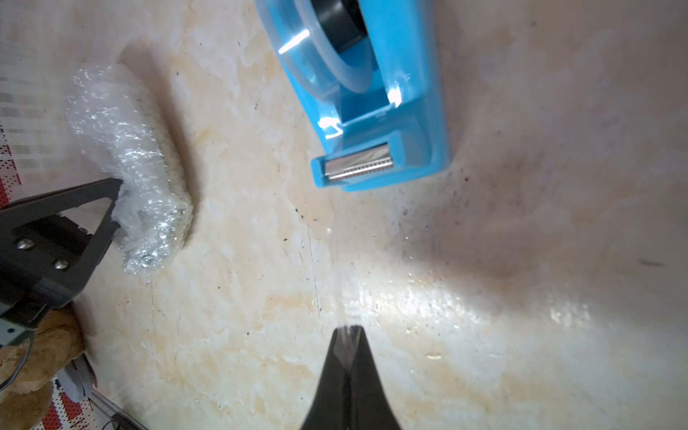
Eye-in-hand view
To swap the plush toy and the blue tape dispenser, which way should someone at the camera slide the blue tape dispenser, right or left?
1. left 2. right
1
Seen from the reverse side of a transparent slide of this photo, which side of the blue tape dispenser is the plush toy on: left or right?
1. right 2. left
1
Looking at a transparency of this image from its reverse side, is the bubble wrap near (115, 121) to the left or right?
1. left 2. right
2
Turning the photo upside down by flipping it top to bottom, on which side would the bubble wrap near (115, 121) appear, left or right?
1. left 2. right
1
